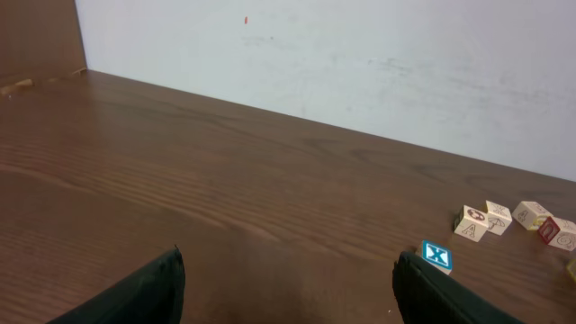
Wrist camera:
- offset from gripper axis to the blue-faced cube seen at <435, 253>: 15.2cm to the right, then 14.7cm down.
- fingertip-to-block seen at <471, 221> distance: 36.0cm.
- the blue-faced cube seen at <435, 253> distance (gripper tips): 26.5cm.
